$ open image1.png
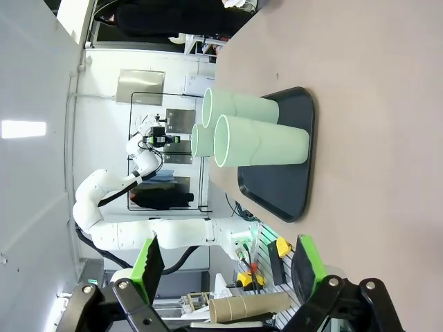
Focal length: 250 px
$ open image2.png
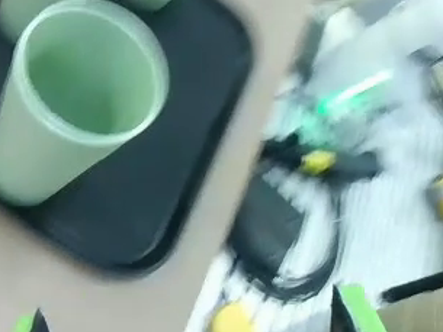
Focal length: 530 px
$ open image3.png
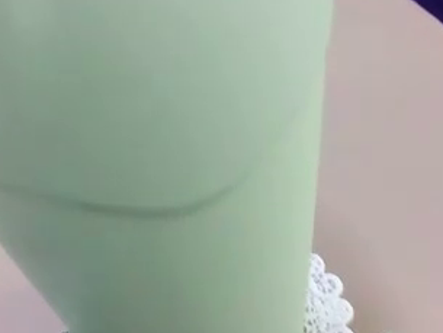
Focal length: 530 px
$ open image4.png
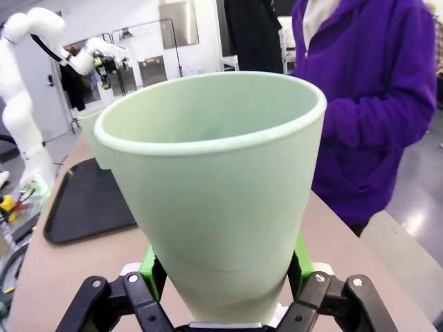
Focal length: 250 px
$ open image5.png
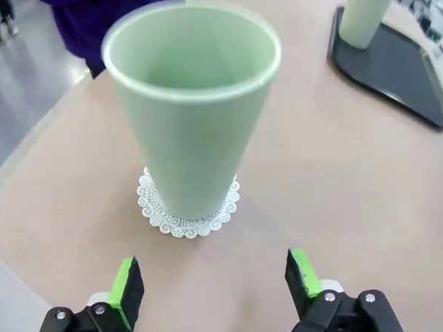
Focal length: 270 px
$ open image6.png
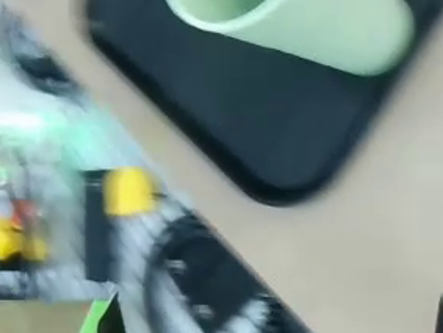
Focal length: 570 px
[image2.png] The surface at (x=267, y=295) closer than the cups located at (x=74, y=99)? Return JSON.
{"estimate": false}
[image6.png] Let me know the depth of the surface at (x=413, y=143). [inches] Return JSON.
{"estimate_in": 14.0}
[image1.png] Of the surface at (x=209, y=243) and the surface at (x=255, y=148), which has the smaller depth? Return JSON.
{"estimate": "surface at (x=255, y=148)"}
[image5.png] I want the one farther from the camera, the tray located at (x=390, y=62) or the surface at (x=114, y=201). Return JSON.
{"estimate": "tray located at (x=390, y=62)"}
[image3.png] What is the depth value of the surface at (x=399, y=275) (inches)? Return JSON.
{"estimate_in": 7.3}
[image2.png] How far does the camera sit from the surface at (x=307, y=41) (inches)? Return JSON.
{"estimate_in": 34.7}
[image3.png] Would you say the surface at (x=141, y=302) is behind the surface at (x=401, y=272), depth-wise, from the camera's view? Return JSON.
{"estimate": false}
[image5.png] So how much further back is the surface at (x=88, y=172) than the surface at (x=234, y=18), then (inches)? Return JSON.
{"estimate_in": 4.5}
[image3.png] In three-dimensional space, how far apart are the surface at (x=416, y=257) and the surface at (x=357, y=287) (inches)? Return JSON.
{"estimate_in": 1.1}
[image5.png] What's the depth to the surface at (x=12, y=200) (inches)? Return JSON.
{"estimate_in": 9.0}
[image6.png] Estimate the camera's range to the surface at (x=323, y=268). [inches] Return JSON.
{"estimate_in": 15.4}
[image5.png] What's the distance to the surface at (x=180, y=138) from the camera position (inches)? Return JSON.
{"estimate_in": 4.8}
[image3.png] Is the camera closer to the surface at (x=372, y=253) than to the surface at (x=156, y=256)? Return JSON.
{"estimate": false}
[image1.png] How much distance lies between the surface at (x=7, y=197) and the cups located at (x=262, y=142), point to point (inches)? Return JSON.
{"estimate_in": 108.5}
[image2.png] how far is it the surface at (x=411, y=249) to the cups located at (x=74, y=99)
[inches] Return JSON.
{"estimate_in": 28.0}
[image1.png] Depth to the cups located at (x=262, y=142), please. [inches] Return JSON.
{"estimate_in": 15.4}
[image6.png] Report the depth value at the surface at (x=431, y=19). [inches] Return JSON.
{"estimate_in": 13.6}
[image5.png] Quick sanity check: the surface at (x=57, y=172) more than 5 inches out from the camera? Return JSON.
{"estimate": true}
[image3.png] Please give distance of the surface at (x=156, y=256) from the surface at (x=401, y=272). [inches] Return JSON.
{"estimate_in": 5.3}
